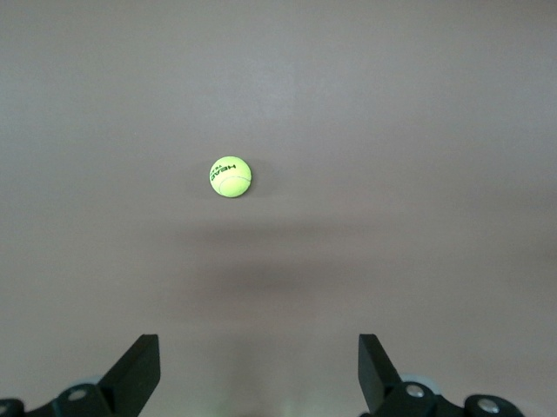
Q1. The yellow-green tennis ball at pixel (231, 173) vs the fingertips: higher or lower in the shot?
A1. Higher

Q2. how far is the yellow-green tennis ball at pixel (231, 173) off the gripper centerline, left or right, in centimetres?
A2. 6.8 cm left

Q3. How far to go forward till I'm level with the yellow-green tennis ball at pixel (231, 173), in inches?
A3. About 14.5 in

